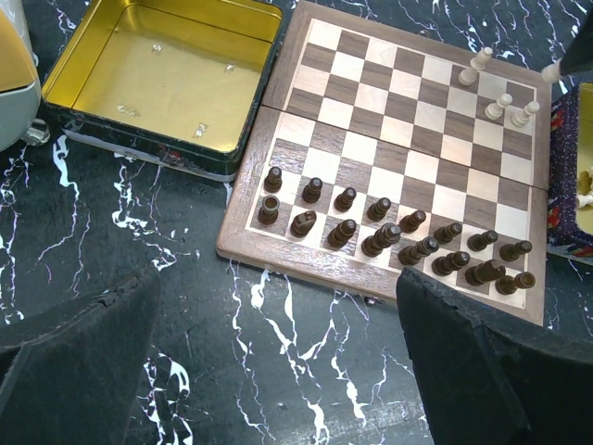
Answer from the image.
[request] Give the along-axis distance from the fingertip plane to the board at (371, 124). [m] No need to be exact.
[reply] 0.24 metres
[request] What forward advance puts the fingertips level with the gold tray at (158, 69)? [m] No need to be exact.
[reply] 0.29 metres
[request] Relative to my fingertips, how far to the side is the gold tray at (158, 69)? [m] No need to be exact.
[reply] left: 0.12 metres
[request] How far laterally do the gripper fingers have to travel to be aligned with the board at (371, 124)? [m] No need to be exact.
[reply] right: 0.09 metres
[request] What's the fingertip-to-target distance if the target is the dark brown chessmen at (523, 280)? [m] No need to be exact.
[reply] 0.26 metres
